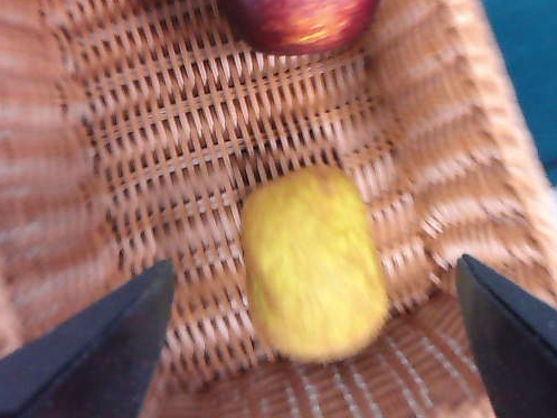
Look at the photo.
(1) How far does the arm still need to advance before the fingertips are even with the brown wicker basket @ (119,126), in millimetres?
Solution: About 108 mm.
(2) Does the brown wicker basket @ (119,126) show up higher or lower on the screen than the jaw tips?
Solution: Higher.
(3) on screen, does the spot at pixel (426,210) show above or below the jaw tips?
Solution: Above.
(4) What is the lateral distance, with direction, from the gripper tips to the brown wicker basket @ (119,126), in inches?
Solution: Left 3 in.
